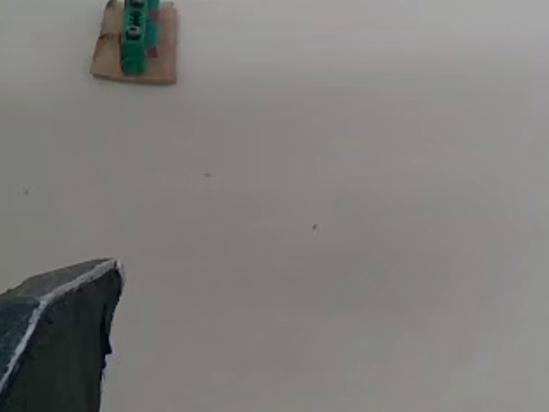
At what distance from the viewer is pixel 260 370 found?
7.14 inches

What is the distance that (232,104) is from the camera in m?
0.25

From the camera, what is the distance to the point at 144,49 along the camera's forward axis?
250mm

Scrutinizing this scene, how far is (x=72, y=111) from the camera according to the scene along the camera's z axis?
0.784 feet

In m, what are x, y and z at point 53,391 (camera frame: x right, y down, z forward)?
(-0.024, 0.020, 0.076)

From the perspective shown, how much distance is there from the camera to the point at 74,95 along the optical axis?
0.24 metres

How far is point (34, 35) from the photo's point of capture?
26.3 centimetres

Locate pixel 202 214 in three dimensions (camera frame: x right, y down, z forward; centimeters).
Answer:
(-2.2, 0.3, 21.6)

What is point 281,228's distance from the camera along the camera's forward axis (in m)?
0.22

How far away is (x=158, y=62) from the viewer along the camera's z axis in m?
0.26

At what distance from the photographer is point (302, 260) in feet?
0.68

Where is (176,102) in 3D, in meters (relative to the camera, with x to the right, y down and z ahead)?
(-0.034, -0.037, 0.249)

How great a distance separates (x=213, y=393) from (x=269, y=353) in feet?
0.06
